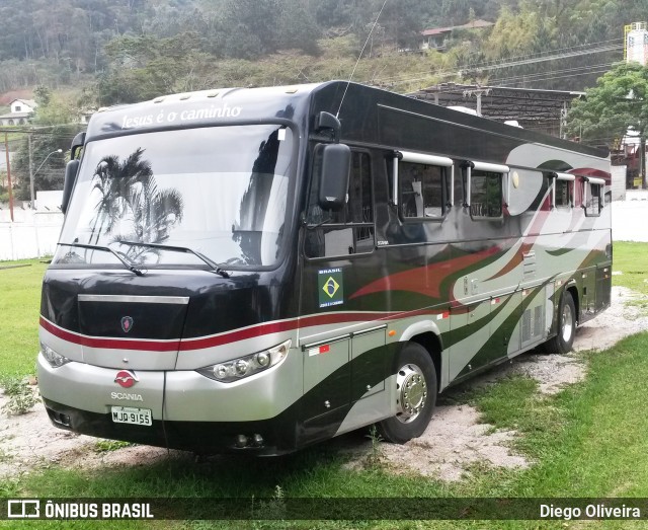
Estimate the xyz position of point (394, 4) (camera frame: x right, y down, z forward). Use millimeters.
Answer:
(2675, -9891, 27812)

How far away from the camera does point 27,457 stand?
21.2ft

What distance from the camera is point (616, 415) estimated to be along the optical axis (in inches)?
278

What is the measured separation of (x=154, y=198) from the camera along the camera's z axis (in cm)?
546

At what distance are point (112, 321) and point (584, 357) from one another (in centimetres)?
740

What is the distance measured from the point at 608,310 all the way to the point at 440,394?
7729 mm

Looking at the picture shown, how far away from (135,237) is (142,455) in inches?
85.9

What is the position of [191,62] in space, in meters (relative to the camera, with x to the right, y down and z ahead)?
(-9.20, -14.10, 50.94)

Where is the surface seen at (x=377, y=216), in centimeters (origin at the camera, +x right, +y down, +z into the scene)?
(44, -41, 611)

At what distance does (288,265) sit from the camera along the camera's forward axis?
499 cm

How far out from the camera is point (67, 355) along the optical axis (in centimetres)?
534

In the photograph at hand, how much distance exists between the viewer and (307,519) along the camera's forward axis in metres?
5.04

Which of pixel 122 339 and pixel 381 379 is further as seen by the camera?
pixel 381 379

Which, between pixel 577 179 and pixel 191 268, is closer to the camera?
pixel 191 268

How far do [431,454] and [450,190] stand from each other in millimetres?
2657

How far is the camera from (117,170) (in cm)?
575

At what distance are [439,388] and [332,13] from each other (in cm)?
2519

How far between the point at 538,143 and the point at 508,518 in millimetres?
6163

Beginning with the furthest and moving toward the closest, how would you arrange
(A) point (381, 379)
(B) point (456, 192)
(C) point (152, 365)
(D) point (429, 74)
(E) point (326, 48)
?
(D) point (429, 74)
(E) point (326, 48)
(B) point (456, 192)
(A) point (381, 379)
(C) point (152, 365)

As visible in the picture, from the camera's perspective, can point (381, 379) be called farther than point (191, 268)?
Yes

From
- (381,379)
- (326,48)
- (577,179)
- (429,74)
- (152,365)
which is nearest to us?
(152,365)

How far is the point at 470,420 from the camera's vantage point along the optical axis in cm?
743

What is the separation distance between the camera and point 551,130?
64625 mm
